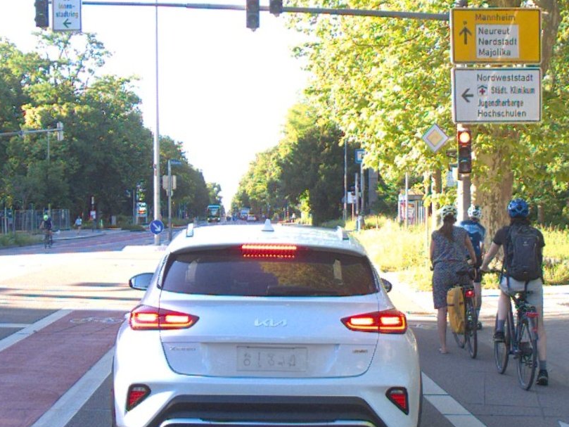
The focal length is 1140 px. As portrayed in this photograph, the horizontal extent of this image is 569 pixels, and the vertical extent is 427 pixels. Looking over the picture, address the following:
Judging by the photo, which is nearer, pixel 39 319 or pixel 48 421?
pixel 48 421

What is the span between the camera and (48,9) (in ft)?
73.5

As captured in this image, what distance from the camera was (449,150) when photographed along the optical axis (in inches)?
1067

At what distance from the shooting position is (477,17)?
2231 cm

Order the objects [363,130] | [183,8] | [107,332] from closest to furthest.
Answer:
[107,332]
[183,8]
[363,130]

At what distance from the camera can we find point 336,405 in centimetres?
609

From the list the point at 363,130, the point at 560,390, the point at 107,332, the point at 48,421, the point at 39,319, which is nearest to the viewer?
the point at 48,421

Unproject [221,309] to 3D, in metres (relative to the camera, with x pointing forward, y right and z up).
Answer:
(6.17, -0.34, -0.50)

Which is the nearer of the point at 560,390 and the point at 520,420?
the point at 520,420

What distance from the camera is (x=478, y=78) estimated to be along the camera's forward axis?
22.3 m

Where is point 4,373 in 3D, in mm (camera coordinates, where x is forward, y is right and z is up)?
(11247, -2773, -1507)

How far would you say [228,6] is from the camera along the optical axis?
2262cm

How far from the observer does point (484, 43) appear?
2232 cm

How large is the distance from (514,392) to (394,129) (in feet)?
45.7

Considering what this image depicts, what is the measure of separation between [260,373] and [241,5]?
56.7 feet

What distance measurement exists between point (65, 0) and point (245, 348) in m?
17.7

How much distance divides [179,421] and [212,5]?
1731cm

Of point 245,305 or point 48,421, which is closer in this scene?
point 245,305

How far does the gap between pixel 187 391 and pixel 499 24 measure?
1751 centimetres

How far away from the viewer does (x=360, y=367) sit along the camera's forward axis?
611 cm

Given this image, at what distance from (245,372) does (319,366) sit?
39cm

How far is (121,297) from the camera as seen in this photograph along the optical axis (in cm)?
2194

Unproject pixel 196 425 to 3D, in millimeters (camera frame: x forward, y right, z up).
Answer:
(6040, -469, -1075)
